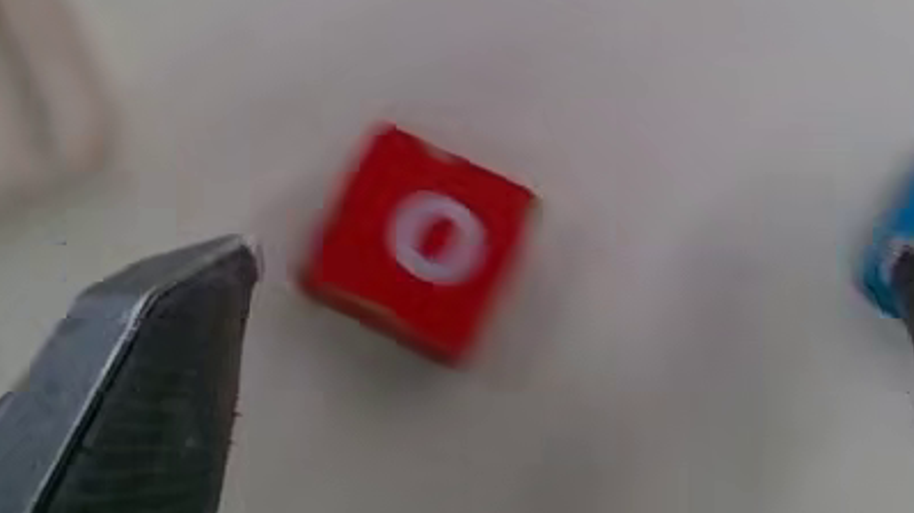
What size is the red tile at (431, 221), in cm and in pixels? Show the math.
Real size: about 3.0 cm
Edge pixels: (378, 328), (462, 160)
Size in the image = sqrt((462 - 378)^2 + (328 - 160)^2) = 188 px
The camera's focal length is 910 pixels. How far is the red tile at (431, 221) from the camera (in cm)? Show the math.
Distance = focal length * real size / size in the image = 910 * 3.0 / 188 = 14.5 cm
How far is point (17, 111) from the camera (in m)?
0.154
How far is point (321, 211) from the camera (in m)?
0.151
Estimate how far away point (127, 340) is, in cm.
7.1
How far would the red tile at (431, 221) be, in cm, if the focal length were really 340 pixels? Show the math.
Distance = focal length * real size / size in the image = 340 * 3.0 / 188 = 5.4 cm
